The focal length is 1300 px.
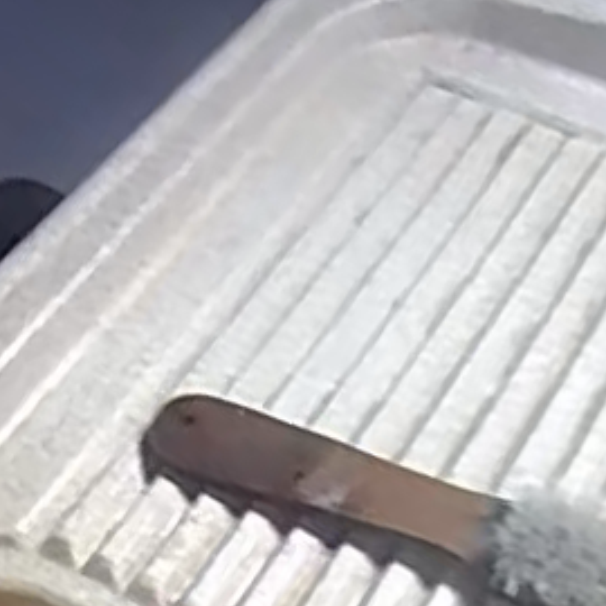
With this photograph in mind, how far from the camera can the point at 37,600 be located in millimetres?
451

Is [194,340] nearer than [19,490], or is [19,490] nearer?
[19,490]

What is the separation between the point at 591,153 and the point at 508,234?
0.065 metres

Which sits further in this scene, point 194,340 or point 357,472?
point 194,340

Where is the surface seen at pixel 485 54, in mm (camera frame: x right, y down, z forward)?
(88, -118, 641)

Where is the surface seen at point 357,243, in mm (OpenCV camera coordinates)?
(24, -25, 569)

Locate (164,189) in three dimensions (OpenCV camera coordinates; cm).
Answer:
(-5.8, -4.7, 55.6)

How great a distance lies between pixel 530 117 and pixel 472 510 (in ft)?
0.782

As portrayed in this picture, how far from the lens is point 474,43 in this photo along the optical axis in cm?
64.4

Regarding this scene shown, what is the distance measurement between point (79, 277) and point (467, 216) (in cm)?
17.5

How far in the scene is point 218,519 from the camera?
466 millimetres

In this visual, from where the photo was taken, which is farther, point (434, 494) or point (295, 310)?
point (295, 310)

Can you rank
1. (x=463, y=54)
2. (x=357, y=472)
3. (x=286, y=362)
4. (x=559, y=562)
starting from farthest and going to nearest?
(x=463, y=54), (x=286, y=362), (x=357, y=472), (x=559, y=562)

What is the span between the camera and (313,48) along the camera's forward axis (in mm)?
636

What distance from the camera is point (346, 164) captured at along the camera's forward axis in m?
0.607

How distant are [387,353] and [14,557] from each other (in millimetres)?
167

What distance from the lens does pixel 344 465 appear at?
1.523 feet

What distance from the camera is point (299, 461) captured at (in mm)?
464

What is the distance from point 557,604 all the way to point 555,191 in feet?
0.717

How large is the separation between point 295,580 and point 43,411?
12.1cm

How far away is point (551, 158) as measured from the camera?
59.7 centimetres

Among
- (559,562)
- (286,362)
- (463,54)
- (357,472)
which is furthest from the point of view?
(463,54)

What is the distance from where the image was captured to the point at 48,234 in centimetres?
52.8
